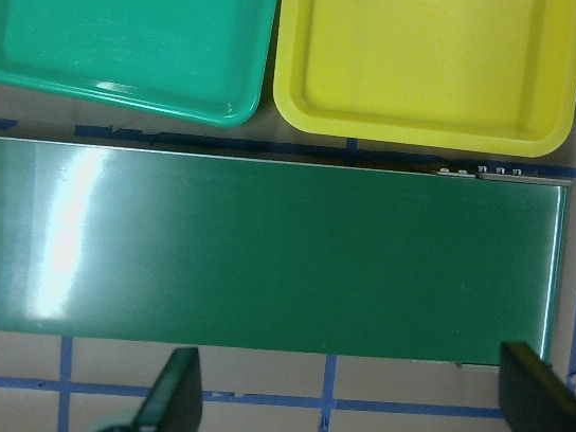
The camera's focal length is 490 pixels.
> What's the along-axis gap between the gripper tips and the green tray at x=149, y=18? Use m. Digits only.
0.290
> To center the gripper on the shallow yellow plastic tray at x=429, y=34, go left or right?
right
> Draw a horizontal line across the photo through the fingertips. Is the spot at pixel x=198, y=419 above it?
no
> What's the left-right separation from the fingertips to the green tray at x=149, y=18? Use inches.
left 6.0
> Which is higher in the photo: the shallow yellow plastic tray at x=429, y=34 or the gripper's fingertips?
the shallow yellow plastic tray at x=429, y=34
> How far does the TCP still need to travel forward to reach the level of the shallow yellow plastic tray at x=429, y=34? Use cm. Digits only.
30.2
